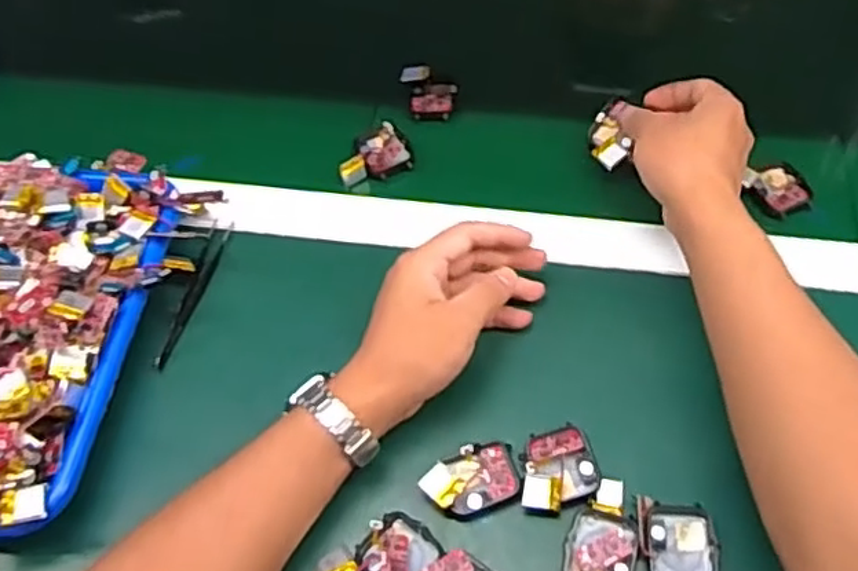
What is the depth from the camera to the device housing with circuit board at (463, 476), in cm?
45.7
